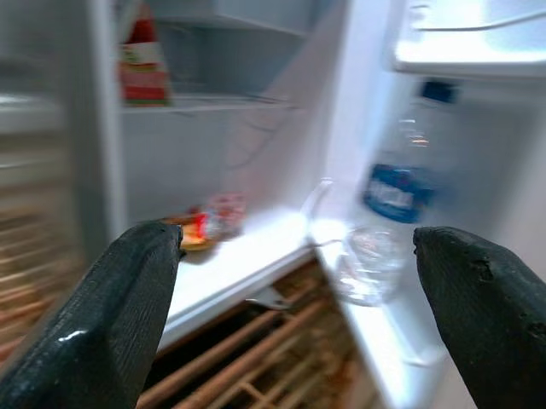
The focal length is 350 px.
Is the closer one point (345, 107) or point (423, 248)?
point (423, 248)

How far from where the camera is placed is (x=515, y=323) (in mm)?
64

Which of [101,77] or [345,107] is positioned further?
[345,107]

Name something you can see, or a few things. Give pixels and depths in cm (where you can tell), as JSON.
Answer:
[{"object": "water bottle", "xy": [389, 214]}, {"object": "red-topped carton", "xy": [141, 60]}, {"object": "small red packet", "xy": [208, 224], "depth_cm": 47.3}]

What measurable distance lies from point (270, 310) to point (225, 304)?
58 millimetres

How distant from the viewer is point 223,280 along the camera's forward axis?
0.43 meters

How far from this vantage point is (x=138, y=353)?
71 mm

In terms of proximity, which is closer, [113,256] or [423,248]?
[113,256]

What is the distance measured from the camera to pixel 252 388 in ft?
1.36

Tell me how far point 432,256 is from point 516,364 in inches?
1.26

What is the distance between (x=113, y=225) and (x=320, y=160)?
0.35 metres

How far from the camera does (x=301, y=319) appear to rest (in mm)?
448

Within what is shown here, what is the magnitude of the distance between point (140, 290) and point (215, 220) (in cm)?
42.2

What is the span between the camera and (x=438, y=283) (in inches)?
3.43

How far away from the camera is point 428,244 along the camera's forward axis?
3.70 inches

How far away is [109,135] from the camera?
0.802 ft

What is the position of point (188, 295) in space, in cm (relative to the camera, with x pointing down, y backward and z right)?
(11.1, -39.9, -9.8)

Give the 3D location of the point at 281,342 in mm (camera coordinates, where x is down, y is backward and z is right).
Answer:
(181, -435, 11)
